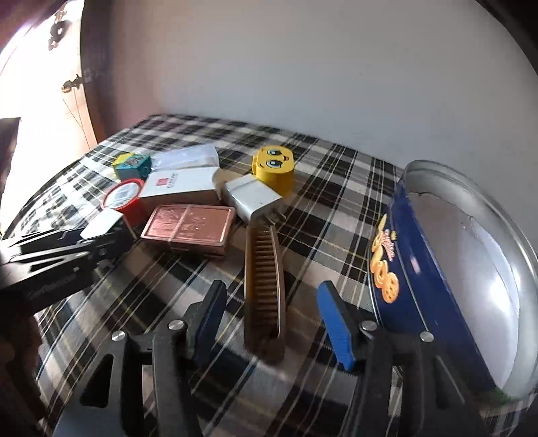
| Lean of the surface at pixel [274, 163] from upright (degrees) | 89 |
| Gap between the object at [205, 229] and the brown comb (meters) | 0.013 |
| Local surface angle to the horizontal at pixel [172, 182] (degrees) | 2 |
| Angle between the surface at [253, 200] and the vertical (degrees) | 89 |
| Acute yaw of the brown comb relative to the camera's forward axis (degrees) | 4 |
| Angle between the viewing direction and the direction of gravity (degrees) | 46 |
